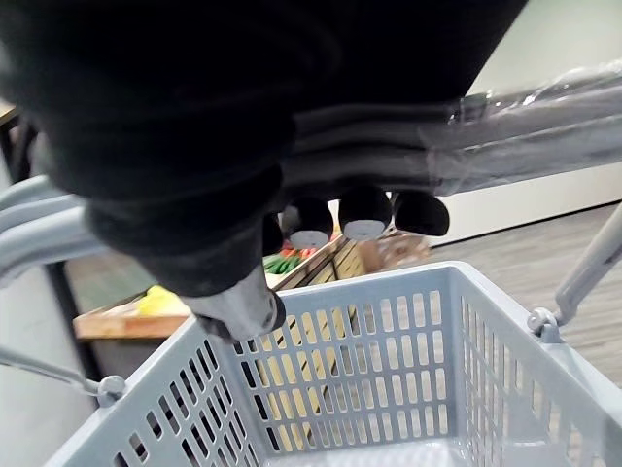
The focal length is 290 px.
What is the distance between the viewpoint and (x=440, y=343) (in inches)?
11.28

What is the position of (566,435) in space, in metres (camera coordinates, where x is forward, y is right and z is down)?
(0.112, 0.102, 0.074)

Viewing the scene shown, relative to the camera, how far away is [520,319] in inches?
6.34

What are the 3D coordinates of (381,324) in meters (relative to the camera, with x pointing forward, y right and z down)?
(0.296, 0.079, 0.080)

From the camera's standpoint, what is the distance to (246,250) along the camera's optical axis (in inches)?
2.50

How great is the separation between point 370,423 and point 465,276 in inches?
7.23

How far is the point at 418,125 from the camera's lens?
7.2 cm

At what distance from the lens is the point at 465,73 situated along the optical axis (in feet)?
0.227

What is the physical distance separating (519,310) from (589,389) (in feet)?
0.256

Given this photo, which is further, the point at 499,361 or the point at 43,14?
the point at 499,361

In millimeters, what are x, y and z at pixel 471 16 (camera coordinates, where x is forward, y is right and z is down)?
(60, 34, -46)

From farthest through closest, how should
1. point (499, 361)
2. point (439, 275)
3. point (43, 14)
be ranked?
point (439, 275)
point (499, 361)
point (43, 14)

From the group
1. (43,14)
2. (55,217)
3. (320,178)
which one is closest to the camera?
(43,14)

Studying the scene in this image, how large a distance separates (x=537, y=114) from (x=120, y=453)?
24.0 centimetres

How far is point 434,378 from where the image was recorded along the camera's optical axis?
29.1 centimetres

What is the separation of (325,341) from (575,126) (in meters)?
0.262

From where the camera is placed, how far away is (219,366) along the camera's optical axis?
0.913ft

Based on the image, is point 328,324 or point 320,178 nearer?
point 320,178

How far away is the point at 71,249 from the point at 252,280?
0.144 ft

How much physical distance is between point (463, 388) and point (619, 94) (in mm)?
280

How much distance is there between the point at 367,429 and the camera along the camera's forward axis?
0.313 metres

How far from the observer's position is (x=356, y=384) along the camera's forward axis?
302 mm
